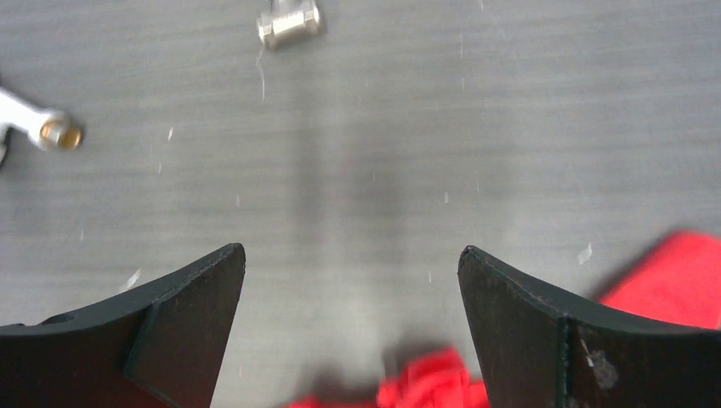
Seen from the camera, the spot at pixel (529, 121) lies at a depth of 252 mm.
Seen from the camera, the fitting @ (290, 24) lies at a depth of 266 mm.
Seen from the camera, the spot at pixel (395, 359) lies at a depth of 268 mm.
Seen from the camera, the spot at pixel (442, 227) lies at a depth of 261 mm.
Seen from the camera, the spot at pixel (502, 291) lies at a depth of 105 mm.
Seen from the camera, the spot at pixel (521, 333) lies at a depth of 93 mm.
